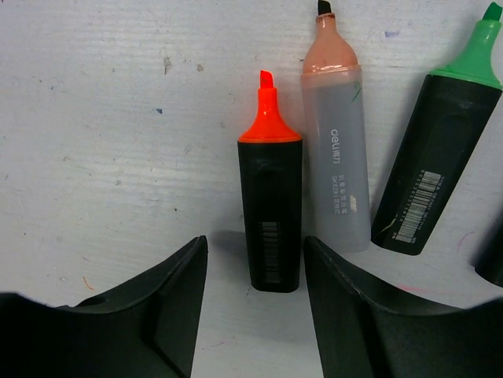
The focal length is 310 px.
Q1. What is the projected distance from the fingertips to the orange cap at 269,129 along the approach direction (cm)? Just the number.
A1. 1.8

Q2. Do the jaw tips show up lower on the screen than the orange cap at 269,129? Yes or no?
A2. yes

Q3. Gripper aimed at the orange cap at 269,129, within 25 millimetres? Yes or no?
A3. no

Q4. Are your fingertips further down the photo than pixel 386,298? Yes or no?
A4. no

